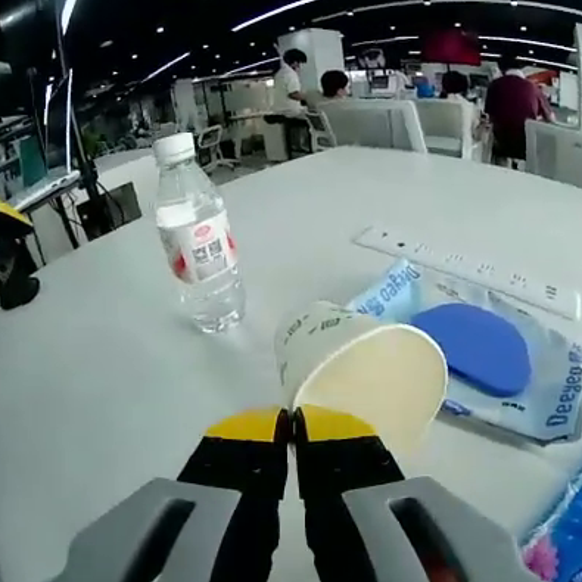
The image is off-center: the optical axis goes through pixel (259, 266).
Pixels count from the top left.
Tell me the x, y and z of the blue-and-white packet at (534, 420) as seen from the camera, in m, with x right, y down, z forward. (0.167, 0.103, 0.142)
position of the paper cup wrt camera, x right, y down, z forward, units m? (0.031, 0.039, 0.116)
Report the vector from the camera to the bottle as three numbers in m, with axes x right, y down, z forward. (-0.067, -0.022, 0.228)
